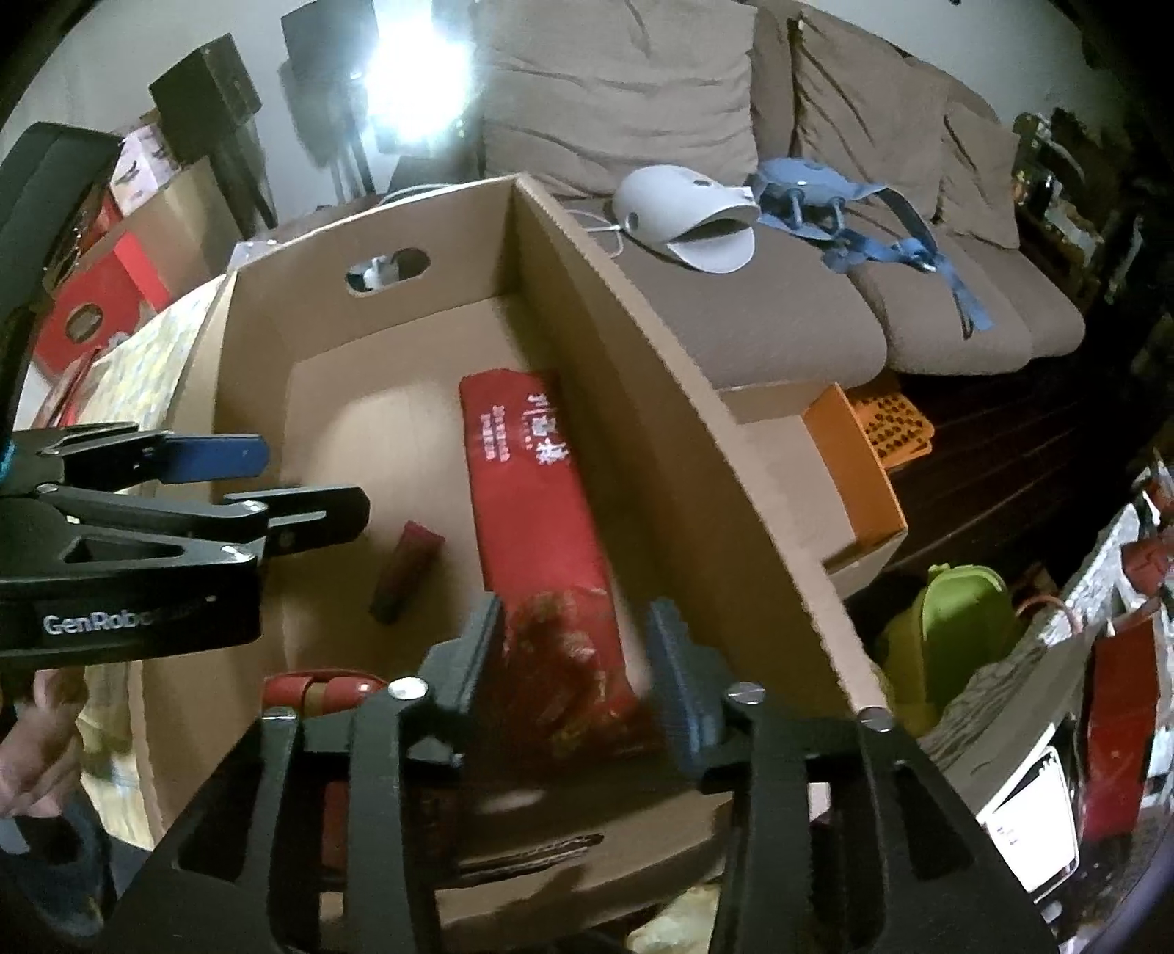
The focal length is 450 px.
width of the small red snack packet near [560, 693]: 6 cm.
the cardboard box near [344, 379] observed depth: 31 cm.
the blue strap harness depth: 59 cm.
